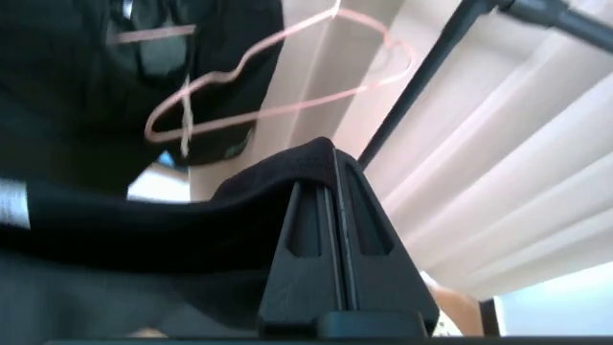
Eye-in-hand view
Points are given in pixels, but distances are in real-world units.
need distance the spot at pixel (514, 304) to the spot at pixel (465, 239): Straight line: 46.8 centimetres.
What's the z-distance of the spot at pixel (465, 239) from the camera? Roughly 106.7 centimetres.
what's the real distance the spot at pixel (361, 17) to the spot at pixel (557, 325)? Close to 122.9 centimetres.
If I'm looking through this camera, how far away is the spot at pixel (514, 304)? About 124.6 centimetres.
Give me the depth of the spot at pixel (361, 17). The camera is 58.9 centimetres from the spot at pixel (361, 17).
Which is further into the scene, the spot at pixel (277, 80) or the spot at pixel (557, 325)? The spot at pixel (557, 325) lies farther out.
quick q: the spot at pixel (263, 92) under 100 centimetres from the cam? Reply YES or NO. YES
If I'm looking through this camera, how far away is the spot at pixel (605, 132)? That's 63.9 centimetres.
